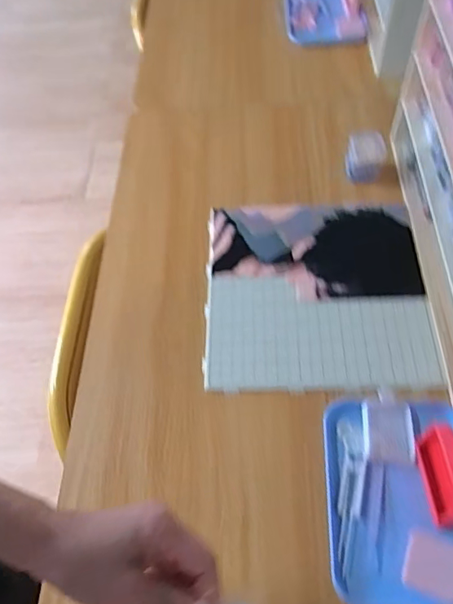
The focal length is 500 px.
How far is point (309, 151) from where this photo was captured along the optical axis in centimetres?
77.5

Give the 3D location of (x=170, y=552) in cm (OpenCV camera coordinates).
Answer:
(-3.7, 16.8, 34.2)

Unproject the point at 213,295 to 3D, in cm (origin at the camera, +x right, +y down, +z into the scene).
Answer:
(-1.6, -0.9, 66.0)

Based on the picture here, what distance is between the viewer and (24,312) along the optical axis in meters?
1.564

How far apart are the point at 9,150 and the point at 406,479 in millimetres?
1843

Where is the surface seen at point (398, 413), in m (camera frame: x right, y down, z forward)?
(0.188, 0.122, 0.553)

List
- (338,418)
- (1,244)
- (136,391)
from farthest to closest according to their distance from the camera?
(1,244) → (136,391) → (338,418)

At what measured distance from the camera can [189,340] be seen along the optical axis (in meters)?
0.656

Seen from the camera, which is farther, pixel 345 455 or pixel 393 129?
pixel 393 129

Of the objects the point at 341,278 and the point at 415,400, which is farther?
the point at 341,278

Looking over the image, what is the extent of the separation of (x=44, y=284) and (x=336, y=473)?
4.258 feet

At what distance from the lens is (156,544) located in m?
0.340

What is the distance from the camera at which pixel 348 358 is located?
0.598 m

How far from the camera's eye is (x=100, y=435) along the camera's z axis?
1.881 feet

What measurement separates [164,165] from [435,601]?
2.105 feet

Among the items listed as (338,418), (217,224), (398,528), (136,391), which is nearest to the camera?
(398,528)

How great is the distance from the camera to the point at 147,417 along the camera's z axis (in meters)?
0.587

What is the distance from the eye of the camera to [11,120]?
196.3 centimetres

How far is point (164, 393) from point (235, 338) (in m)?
0.109

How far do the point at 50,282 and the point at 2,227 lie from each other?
0.334 metres

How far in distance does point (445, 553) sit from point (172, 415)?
309 millimetres

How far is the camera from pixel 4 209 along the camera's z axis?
1.789m

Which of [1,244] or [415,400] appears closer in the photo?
[415,400]
